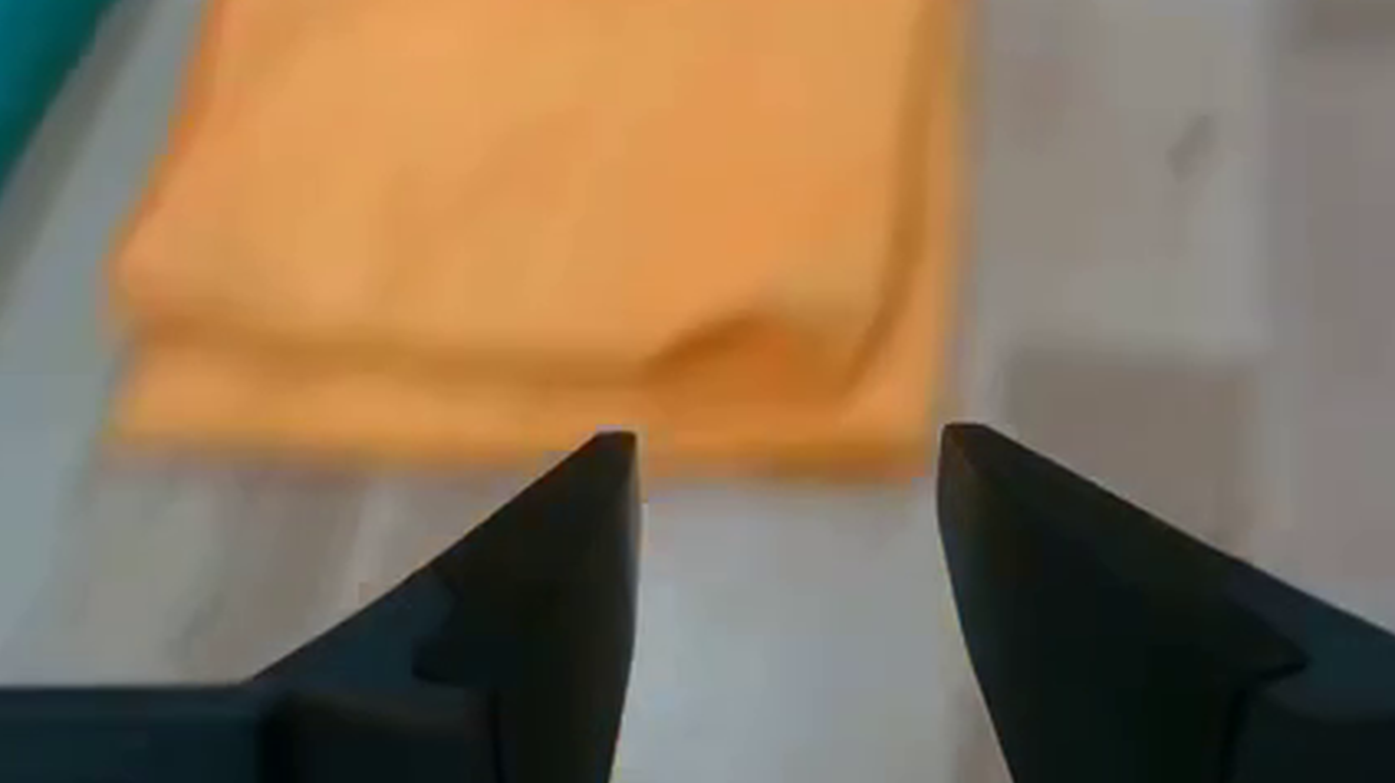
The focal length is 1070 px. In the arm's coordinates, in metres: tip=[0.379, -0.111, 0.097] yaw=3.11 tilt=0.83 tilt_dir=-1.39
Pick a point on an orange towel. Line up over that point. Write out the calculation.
Orange towel: pixel (547, 212)
Where the gripper would land: (869, 631)
Offset right in the picture: about -0.065 m
Offset up in the picture: about 0.093 m
Picture right, in the arm's axes = (cos(yaw), sin(yaw)) = (cos(3.11), sin(3.11)) = (-1.000, 0.032)
Picture up, in the arm's axes = (-sin(yaw), cos(yaw)) = (-0.032, -1.000)
Move = offset right * picture right + offset up * picture up = -0.065 * (-1.000, 0.032) + 0.093 * (-0.032, -1.000) = (0.062, -0.095) m
Goal = tip + move = (0.379, -0.111) + (0.062, -0.095) = (0.441, -0.206) m
Length of the move = sqrt(0.062^2 + (-0.095)^2) = 0.113 m
Lined up before the move (within 0.02 m)? 0.113 >= 0.02, so no
